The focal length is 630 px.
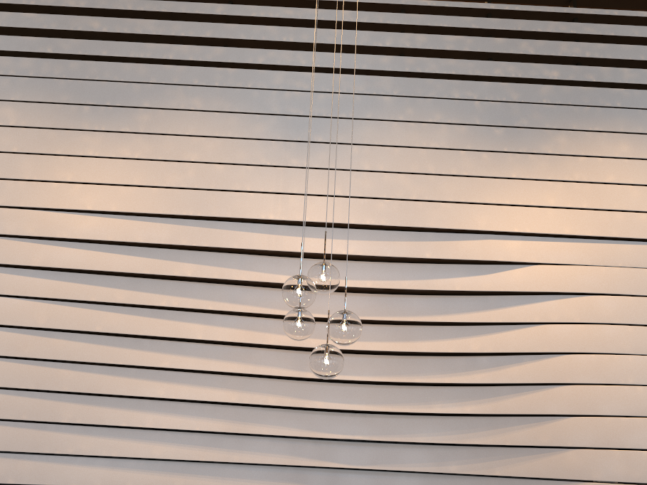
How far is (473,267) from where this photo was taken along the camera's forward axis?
3.86m

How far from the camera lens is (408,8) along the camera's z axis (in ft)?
14.7

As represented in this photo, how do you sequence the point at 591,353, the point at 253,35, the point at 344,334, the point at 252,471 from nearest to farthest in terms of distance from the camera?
the point at 344,334, the point at 591,353, the point at 252,471, the point at 253,35

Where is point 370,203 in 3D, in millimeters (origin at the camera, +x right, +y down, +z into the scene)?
(291, -239, 3892)

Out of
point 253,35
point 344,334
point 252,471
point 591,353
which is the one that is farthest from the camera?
point 253,35

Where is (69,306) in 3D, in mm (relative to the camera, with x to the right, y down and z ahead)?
(-1533, 388, 3759)

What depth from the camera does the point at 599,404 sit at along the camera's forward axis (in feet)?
11.5

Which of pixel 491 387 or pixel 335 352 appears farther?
pixel 491 387

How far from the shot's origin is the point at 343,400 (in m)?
3.95

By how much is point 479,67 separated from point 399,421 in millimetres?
2370

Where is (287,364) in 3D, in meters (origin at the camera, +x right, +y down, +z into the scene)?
(-0.23, 0.77, 3.92)

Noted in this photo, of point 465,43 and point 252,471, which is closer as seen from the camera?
point 252,471

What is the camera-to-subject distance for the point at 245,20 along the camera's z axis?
439 cm

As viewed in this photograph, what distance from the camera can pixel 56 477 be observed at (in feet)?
11.7

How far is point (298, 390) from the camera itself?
3944 millimetres

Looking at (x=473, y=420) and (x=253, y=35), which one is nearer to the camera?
(x=473, y=420)

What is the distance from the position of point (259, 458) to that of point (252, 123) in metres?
2.13

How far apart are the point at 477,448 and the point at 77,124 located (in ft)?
10.6

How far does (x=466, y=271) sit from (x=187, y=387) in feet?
6.11

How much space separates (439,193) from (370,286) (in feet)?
2.37

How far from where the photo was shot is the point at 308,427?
396 cm

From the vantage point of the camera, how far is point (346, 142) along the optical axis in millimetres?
4027

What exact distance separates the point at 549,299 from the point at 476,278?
0.45 meters
